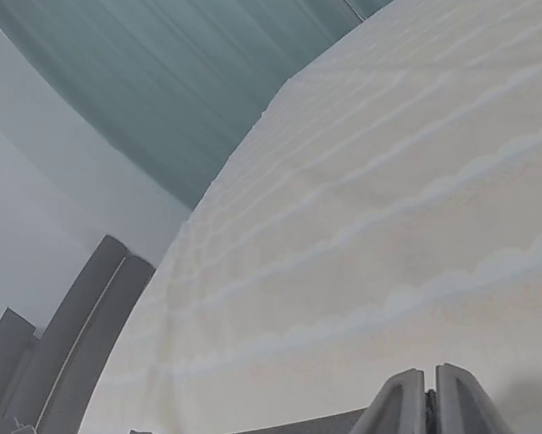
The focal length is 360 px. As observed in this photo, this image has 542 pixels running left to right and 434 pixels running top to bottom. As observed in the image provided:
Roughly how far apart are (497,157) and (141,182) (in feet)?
7.805

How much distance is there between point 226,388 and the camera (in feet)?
0.866

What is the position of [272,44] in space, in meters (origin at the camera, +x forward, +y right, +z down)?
(1.566, -0.032, -0.770)

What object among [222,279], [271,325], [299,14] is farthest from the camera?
[299,14]

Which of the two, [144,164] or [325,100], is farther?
[144,164]

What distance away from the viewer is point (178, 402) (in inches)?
12.36

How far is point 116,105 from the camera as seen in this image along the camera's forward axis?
2117 mm

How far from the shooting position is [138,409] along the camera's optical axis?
383mm

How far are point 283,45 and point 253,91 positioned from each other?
301mm

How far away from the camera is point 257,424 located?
0.211m

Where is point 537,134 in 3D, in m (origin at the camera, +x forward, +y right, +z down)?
(0.158, 0.147, -0.047)

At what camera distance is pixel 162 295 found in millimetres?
603

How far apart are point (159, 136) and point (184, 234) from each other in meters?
1.556

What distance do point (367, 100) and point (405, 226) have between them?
0.876 ft

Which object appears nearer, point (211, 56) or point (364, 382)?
point (364, 382)

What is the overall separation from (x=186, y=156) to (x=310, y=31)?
1092 mm

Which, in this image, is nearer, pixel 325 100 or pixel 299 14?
pixel 325 100

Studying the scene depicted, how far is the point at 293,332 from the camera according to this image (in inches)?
9.35

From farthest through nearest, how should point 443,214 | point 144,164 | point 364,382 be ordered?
1. point 144,164
2. point 443,214
3. point 364,382

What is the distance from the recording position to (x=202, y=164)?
222.9 cm

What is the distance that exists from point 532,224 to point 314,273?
0.528 feet

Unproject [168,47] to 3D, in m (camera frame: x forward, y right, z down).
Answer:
(1.764, -0.559, -0.813)

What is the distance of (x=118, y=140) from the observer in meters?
2.295
